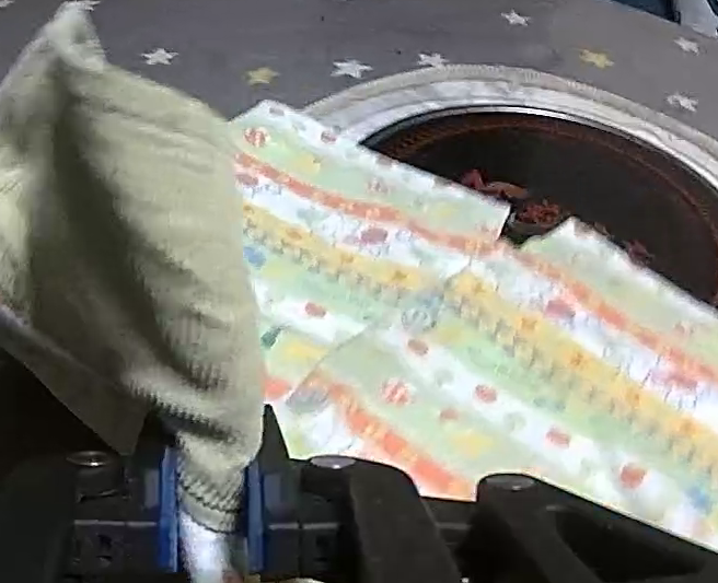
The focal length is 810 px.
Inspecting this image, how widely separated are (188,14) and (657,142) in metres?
0.350

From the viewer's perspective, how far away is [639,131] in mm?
491

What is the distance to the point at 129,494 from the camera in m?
0.099

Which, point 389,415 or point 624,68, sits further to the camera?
point 624,68

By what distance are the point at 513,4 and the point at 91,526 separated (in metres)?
0.627

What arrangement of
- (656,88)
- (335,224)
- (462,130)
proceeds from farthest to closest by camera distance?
1. (656,88)
2. (462,130)
3. (335,224)

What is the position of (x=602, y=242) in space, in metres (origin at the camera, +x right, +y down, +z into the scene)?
(0.124, -0.023, 0.397)

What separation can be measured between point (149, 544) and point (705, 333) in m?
0.313

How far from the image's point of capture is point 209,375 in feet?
0.396

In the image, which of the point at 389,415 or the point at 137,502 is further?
the point at 389,415

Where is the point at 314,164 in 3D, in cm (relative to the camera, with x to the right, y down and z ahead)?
(-2.2, -6.5, 41.6)

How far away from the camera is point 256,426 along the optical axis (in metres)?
0.123

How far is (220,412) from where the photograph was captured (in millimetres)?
119

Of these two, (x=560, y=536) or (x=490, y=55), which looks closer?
(x=560, y=536)

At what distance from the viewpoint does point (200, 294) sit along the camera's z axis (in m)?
0.122

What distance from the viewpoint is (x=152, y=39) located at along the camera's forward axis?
21.20 inches

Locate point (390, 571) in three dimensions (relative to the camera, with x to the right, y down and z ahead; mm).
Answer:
(4, 27, 75)

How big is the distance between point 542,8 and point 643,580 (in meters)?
0.626

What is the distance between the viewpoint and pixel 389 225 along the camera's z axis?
1.269 feet

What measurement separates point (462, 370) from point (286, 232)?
107mm

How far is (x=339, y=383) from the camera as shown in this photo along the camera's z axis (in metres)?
0.297

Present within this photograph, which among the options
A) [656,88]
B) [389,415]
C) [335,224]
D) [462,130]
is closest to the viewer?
[389,415]

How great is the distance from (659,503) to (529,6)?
47.8 centimetres
